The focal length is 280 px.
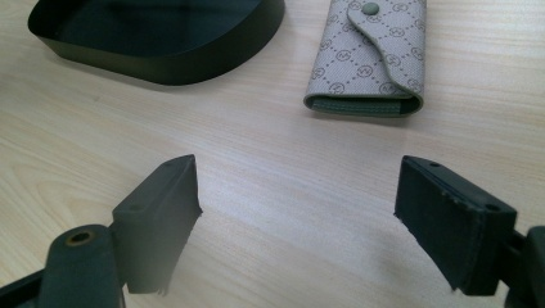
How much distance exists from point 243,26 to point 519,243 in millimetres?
190

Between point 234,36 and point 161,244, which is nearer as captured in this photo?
point 161,244

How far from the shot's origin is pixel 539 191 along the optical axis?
125 mm

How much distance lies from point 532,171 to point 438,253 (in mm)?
93

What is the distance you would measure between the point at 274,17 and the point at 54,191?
0.208m

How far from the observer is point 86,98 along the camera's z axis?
0.804ft

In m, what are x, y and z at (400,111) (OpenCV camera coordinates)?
(0.072, -0.024, 0.155)

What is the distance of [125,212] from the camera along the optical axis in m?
0.062

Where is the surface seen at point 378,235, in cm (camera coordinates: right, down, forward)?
(5.0, 3.9, 13.2)

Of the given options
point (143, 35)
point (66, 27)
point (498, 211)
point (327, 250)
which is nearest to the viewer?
point (498, 211)

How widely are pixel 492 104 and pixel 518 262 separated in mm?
124

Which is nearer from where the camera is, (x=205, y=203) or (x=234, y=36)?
(x=205, y=203)

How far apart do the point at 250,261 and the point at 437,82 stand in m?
0.149

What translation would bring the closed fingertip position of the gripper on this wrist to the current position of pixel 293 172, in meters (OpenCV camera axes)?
(0.004, 0.004, 0.047)

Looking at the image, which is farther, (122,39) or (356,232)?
(122,39)

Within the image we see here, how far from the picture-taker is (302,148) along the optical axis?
0.545ft

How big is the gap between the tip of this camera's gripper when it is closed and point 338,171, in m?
0.049

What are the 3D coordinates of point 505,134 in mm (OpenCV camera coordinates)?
(119, -10, 141)

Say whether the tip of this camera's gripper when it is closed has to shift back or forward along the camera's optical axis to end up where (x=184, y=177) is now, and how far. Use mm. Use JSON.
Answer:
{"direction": "back", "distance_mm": 28}

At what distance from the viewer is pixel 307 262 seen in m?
0.134

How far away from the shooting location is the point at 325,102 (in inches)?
6.63

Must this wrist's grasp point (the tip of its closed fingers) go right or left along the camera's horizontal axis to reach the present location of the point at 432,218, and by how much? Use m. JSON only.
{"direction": "right", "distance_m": 0.037}

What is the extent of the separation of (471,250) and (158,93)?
22.3 cm

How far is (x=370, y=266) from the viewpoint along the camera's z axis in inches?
4.98

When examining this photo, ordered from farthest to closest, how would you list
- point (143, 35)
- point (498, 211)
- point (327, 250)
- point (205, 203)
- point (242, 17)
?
point (143, 35)
point (242, 17)
point (205, 203)
point (327, 250)
point (498, 211)

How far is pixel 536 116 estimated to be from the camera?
142mm

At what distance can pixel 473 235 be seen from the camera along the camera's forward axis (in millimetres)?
64
